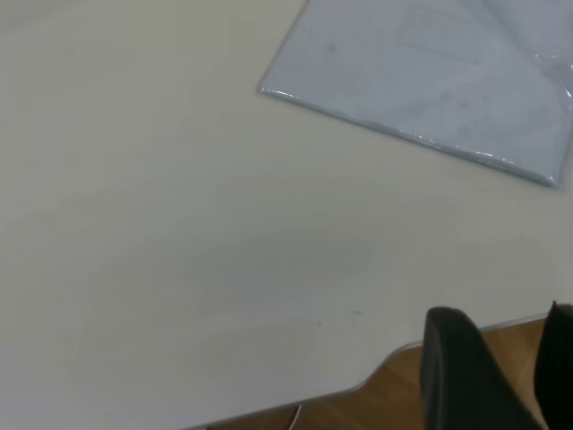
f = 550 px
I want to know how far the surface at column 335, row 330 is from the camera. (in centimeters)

47.2 cm

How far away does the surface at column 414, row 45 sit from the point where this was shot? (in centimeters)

59.7 cm

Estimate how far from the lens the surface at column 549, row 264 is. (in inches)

19.3 in

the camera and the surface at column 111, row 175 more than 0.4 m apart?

yes

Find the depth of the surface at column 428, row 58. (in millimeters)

588 mm

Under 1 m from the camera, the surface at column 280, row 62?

yes

